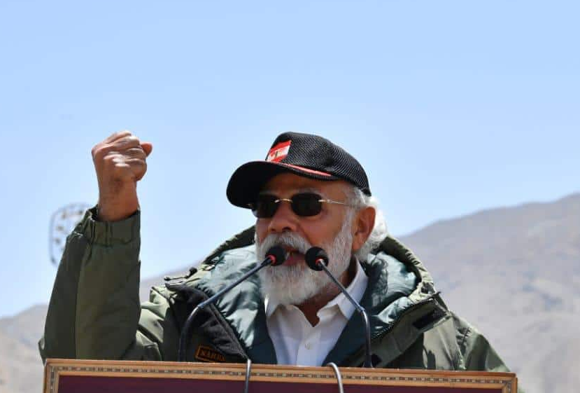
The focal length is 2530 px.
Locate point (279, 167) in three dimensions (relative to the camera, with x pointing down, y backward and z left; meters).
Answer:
(-0.07, -6.43, 0.03)

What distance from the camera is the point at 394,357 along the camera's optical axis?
20.5 ft

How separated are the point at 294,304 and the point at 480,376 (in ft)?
6.42

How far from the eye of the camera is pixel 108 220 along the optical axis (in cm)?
569

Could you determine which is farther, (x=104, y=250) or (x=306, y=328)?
(x=306, y=328)

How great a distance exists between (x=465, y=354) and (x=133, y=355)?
3.64 feet

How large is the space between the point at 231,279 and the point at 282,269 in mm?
271

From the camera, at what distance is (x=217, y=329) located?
248 inches

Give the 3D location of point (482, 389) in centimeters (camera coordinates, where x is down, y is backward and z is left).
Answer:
(36, -469, -36)

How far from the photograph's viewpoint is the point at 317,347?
6681 mm

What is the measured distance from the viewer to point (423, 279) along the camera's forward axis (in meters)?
6.87

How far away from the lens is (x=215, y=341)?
628cm

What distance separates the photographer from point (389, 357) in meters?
6.23

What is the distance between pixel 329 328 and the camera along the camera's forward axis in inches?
266

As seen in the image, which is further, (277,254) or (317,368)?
(277,254)

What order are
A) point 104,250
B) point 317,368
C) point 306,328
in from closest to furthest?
1. point 317,368
2. point 104,250
3. point 306,328

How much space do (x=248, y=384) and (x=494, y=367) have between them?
2302 mm

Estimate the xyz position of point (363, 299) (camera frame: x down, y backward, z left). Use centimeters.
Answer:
(27, -665, -19)

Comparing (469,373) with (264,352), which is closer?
(469,373)

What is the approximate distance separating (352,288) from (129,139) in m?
1.39

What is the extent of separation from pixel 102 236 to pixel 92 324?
20 cm

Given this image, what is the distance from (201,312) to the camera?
629cm

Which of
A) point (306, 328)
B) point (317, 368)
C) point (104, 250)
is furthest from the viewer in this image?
point (306, 328)
